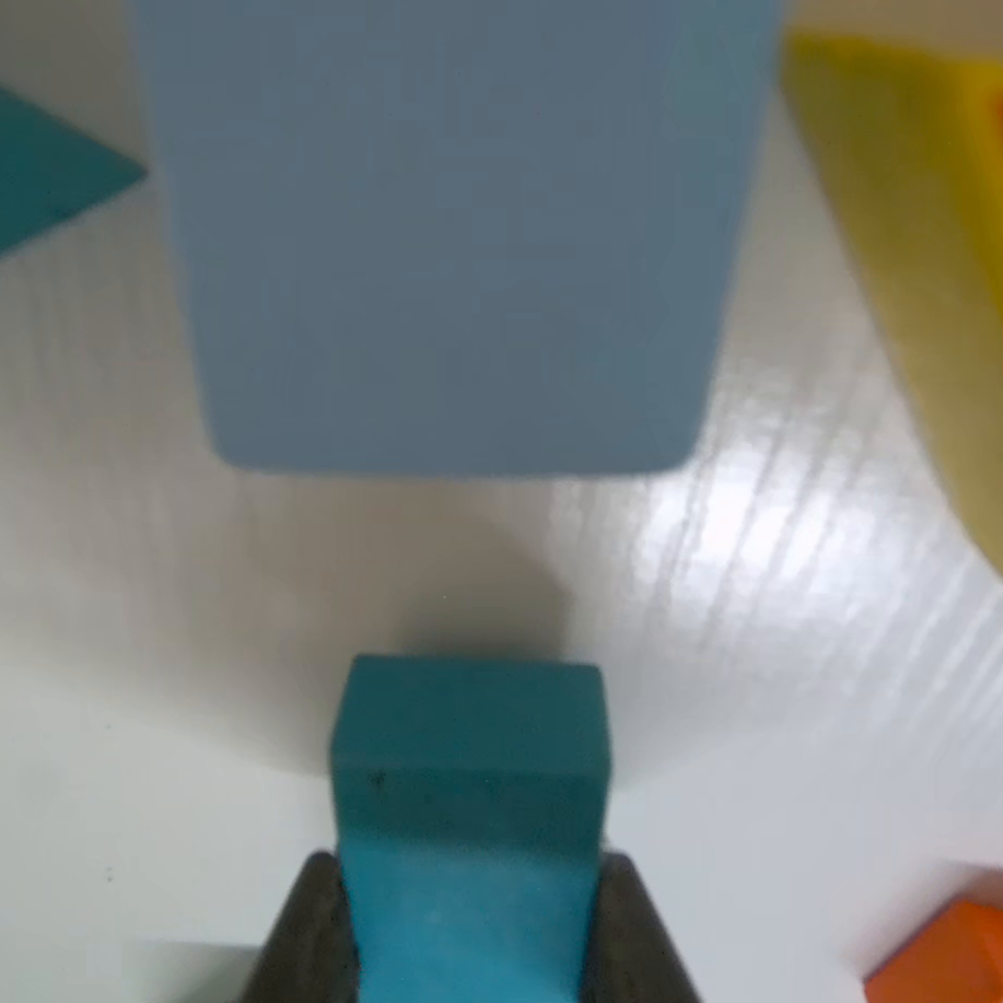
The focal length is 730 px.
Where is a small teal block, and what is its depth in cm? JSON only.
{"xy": [467, 745], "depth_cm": 7.6}
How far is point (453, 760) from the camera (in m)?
0.074
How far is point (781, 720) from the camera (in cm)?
9.8
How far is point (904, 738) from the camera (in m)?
0.099
